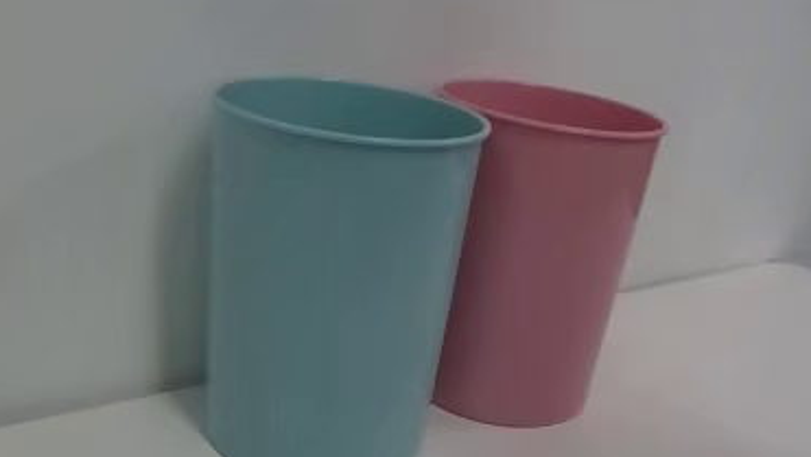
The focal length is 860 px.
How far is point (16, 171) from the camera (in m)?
0.49
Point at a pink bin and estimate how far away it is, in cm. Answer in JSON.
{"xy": [556, 204], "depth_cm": 55.9}
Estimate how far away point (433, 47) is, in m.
0.62
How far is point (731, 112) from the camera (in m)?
0.87
